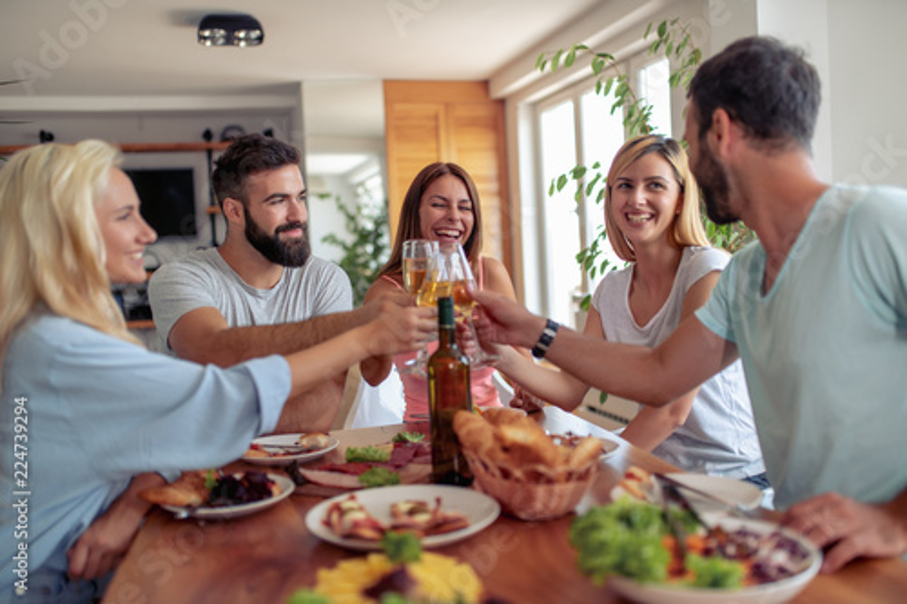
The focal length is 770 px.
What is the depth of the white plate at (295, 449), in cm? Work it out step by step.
Opposite edges: (245, 452), (337, 446)
True size ≈ 19.1 cm
Size in pixels = √((337 − 245)² + (452 − 446)²) = 92 px
Distance from the camera = focal length × true size / size in pixels = 770 × 19.1 / 92 = 159.9 cm
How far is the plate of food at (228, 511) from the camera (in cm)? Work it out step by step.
Opposite edges: (175, 518), (292, 481)
True size ≈ 20.1 cm
Size in pixels = √((292 − 175)² + (518 − 481)²) = 123 px
Distance from the camera = focal length × true size / size in pixels = 770 × 20.1 / 123 = 125.8 cm
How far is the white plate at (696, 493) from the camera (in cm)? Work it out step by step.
Opposite edges: (618, 483), (761, 501)
True size ≈ 22.0 cm
Size in pixels = √((761 − 618)² + (501 − 483)²) = 144 px
Distance from the camera = focal length × true size / size in pixels = 770 × 22.0 / 144 = 117.6 cm
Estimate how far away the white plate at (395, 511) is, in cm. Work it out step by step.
Opposite edges: (304, 522), (500, 511)
True size ≈ 29.3 cm
Size in pixels = √((500 − 304)² + (522 − 511)²) = 196 px
Distance from the camera = focal length × true size / size in pixels = 770 × 29.3 / 196 = 115.1 cm
